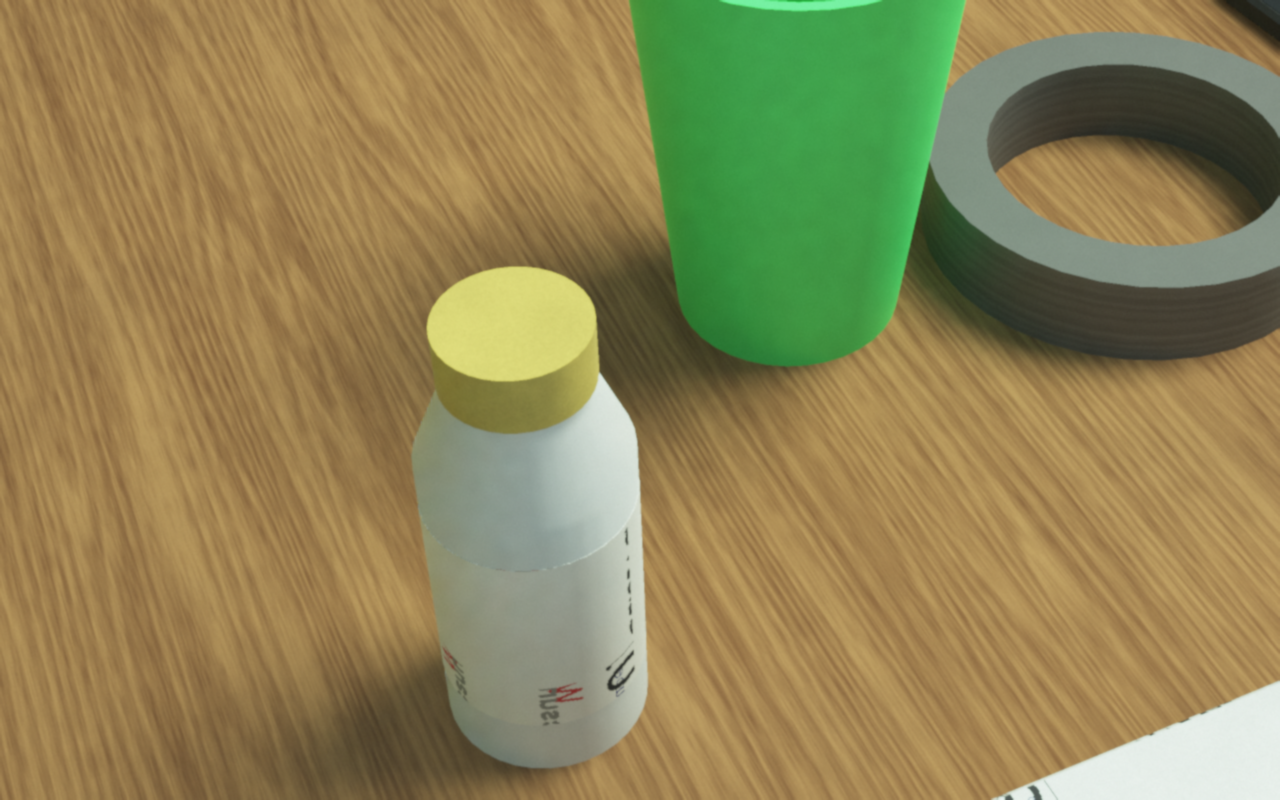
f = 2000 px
What is the depth value of the bottle near [531, 522]? (in millimetres) Digits only. 362
in the picture how much farther away point [1200, 90] is than point [666, 659]
(in millimetres) Digits only. 106
From this vantage point, how far off is point [1079, 137]? (in millimetres) Digits only. 560
Estimate depth: point [1040, 275]. (in millimetres) Digits only. 488
camera to point [990, 232] distance pls
(in millimetres) Digits only. 495
